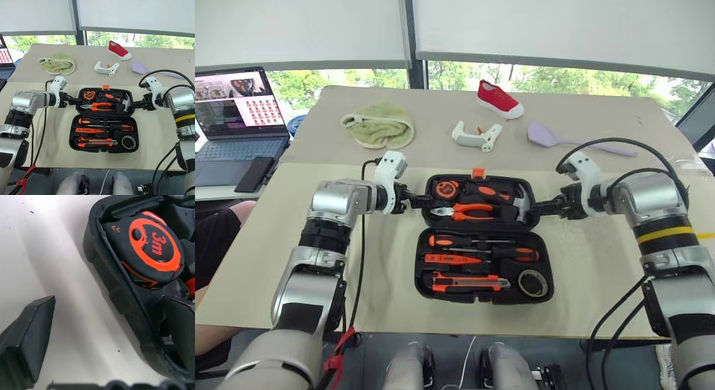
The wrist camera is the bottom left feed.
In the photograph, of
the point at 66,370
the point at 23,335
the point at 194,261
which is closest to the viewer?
the point at 23,335

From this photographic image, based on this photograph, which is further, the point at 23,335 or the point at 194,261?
the point at 194,261

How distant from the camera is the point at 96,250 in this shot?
0.098m

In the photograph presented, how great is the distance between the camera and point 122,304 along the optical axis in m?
0.101

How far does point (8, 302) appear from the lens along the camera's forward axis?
0.312 ft

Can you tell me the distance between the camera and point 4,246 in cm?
10.5

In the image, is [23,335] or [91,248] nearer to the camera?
[23,335]

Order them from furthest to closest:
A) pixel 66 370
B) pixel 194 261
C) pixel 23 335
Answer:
pixel 194 261, pixel 66 370, pixel 23 335

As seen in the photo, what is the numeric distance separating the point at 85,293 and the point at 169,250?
6.6 cm

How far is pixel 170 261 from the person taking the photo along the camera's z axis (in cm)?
10.8

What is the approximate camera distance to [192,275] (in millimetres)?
122

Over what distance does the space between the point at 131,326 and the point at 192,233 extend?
3.61 inches

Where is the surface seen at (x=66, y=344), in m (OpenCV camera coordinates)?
(-0.019, 0.032, 0.099)

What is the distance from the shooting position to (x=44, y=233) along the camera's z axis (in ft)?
0.381

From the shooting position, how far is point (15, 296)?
9.8cm

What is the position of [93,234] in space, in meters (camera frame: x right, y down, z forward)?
(-0.002, -0.035, 0.096)

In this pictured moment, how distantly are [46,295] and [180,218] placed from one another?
4.72 inches

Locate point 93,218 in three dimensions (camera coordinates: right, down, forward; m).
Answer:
(-0.002, -0.046, 0.099)

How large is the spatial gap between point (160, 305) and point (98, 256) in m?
0.051

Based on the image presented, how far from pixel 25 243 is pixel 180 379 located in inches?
4.93

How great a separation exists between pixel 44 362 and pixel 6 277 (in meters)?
0.058

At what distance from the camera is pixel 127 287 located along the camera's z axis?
0.310 ft

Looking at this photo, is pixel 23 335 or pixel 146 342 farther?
pixel 146 342
